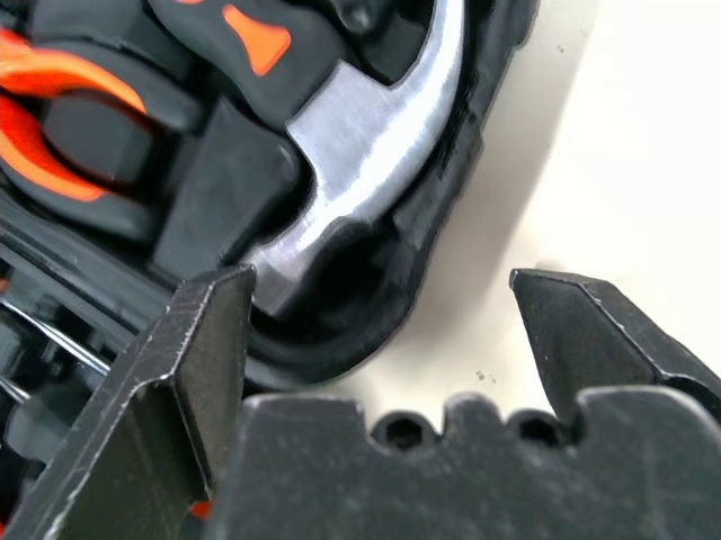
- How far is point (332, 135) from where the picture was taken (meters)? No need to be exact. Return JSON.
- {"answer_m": 0.11}
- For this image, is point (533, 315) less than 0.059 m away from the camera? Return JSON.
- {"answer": false}
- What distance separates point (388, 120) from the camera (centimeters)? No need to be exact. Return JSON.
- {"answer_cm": 11}
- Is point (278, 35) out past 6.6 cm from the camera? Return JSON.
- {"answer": true}
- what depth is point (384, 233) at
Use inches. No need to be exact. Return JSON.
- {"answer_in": 5}
